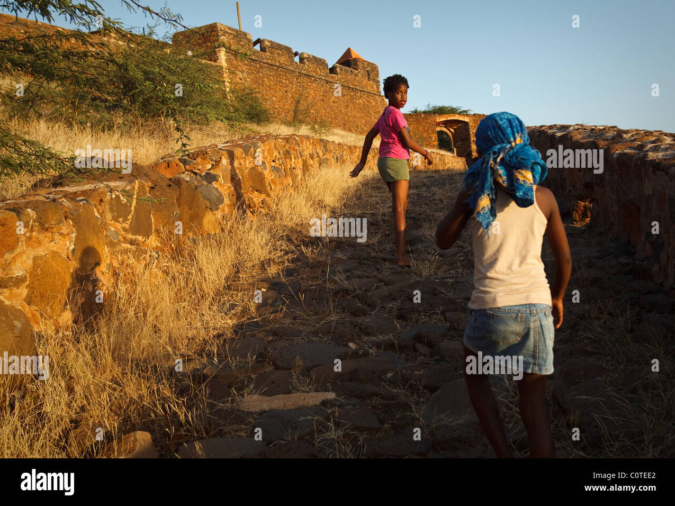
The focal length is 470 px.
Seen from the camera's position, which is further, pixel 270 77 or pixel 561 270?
pixel 270 77

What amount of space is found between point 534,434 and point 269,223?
5.19 m

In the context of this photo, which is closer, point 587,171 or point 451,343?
point 451,343

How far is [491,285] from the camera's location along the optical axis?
193cm

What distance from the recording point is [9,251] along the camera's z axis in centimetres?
311

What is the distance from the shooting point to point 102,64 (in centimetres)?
641

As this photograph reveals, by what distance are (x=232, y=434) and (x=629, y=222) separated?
13.0ft

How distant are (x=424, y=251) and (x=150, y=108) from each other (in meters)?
5.71

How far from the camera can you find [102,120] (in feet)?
26.7

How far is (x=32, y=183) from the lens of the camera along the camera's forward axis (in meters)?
4.82

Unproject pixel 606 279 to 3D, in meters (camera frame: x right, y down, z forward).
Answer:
(2.28, 0.23, 4.00)

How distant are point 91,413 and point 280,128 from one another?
1309 cm

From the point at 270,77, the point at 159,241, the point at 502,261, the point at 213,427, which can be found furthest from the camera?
the point at 270,77

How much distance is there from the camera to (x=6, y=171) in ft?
14.6

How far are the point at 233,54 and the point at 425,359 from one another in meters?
17.3

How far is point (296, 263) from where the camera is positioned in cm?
550

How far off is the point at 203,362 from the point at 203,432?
82cm

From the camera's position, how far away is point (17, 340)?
2.94 metres

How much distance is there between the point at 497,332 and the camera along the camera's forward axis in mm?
1897

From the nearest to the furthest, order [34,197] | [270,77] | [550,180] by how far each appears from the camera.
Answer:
[34,197] → [550,180] → [270,77]

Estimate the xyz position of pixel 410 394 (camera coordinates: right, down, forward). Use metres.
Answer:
(0.45, 0.87, 2.91)

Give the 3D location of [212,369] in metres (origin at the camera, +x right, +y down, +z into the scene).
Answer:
(-0.85, 0.79, 3.19)

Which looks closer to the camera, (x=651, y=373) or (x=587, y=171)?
(x=651, y=373)
